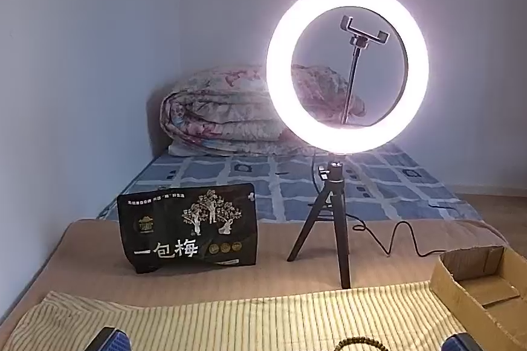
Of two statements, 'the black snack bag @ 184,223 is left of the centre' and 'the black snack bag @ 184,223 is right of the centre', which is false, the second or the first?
The second
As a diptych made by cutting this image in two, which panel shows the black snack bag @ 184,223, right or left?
Left
